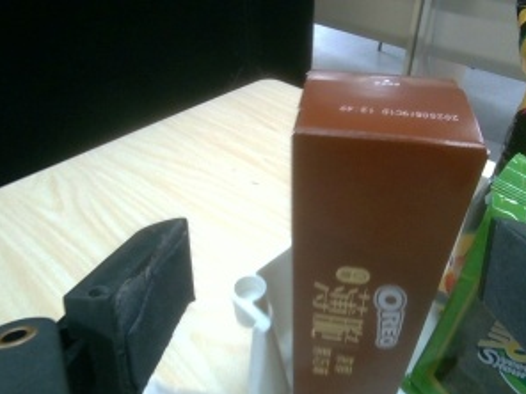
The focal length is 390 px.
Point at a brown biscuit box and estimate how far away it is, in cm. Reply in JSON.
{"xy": [390, 153], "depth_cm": 10.5}
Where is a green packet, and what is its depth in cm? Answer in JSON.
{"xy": [475, 382], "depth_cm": 20.2}
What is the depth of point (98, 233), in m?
0.342
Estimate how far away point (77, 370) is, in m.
0.063
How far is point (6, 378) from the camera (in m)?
0.052
